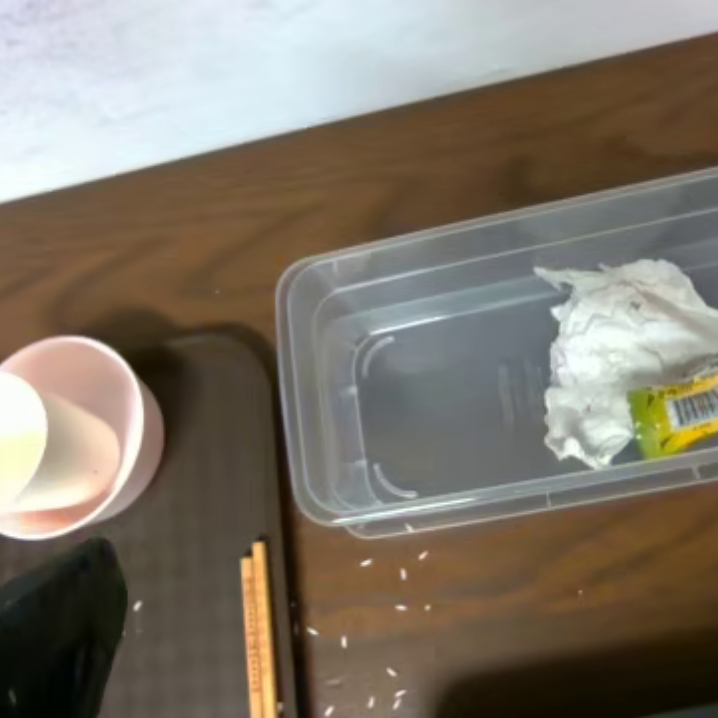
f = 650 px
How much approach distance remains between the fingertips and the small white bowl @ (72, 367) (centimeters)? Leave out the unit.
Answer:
28.7
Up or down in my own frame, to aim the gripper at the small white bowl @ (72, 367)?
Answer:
down
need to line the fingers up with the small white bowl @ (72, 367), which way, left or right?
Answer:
left
